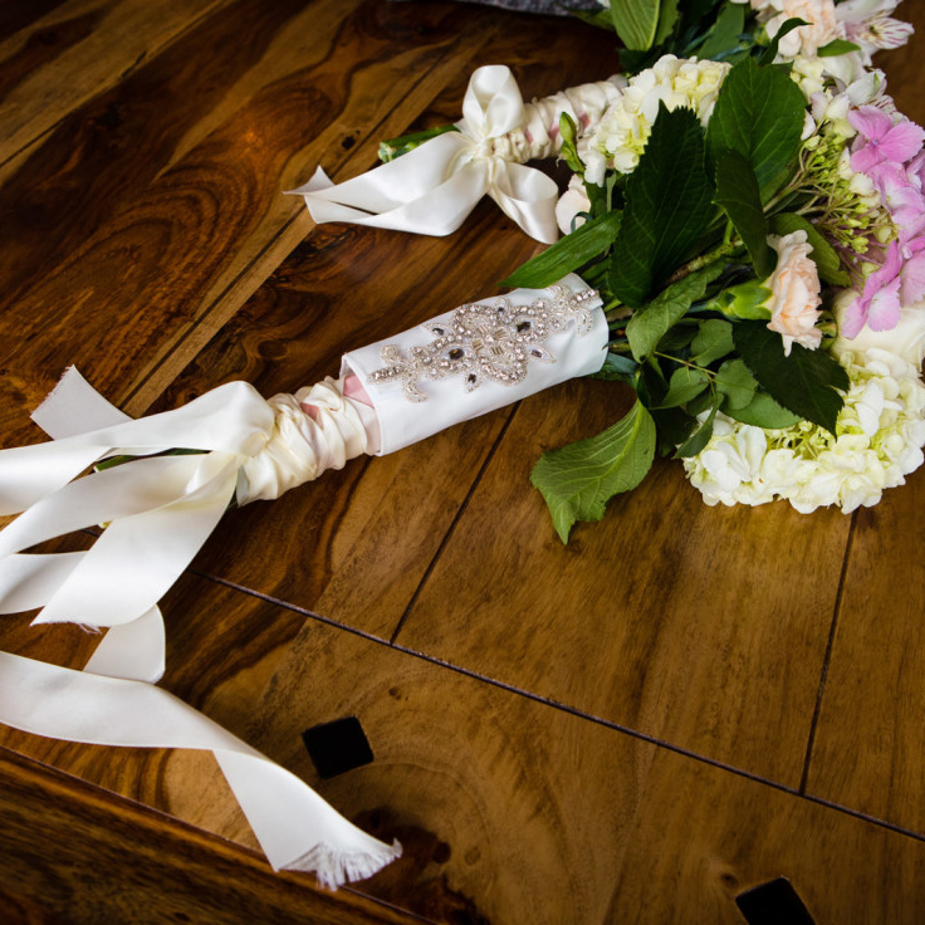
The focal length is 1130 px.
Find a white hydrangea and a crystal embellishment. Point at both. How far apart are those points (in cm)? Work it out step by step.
White hydrangea: at (817, 453), depth ~ 51.7 cm
Crystal embellishment: at (488, 342), depth ~ 53.5 cm
Difference across the image ~ 16.0 cm
Depth difference = 53.5 - 51.7 = 1.8 cm
Total distance = sqrt(difference across the image**2 + depth difference**2) = sqrt(16.0**2 + 1.8**2) = 16.1 cm
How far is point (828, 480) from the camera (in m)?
0.518
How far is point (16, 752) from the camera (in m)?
0.443
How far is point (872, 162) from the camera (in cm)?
48.0
